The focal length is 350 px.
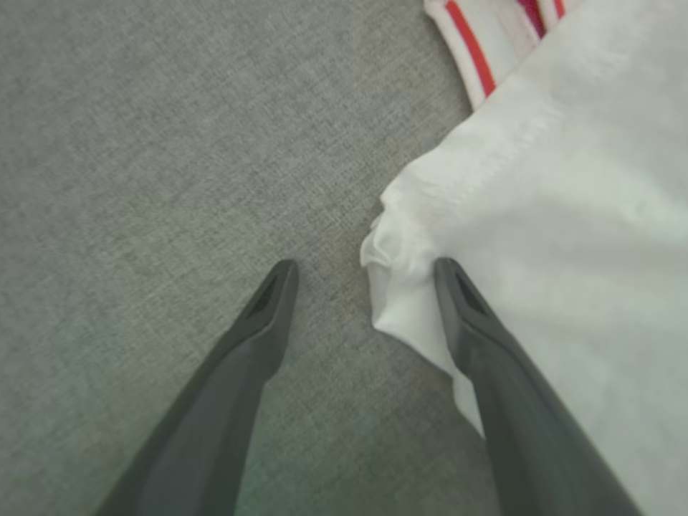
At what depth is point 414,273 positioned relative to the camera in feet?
0.32

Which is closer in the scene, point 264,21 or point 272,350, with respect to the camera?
point 272,350

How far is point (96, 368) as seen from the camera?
0.09 meters

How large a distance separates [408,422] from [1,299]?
0.12 metres

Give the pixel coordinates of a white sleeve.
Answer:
(611, 251)

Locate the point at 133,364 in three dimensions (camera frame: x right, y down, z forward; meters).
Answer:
(-0.055, 0.028, 0.093)

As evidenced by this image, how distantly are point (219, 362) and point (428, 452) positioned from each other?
60mm

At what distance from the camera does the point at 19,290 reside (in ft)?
0.31

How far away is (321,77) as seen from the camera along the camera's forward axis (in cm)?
10.3

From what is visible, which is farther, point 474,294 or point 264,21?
point 264,21

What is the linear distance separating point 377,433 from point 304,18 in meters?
0.12

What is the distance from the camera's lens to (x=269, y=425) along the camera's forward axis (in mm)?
92

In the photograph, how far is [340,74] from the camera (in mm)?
104

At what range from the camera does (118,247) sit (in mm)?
96

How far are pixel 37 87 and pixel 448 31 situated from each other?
0.13 metres

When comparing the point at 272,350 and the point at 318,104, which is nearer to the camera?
the point at 272,350

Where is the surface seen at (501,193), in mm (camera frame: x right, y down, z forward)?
(44, -18, 96)

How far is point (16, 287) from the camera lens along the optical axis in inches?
3.73
